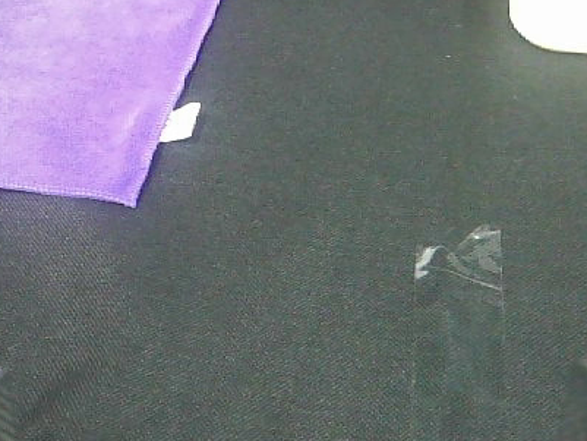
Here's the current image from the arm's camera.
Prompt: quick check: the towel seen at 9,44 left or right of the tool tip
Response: Left.

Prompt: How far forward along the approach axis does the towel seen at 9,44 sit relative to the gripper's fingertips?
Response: ~39.8 centimeters.

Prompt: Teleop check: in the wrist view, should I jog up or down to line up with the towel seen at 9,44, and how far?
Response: Up: 1.2 centimeters.

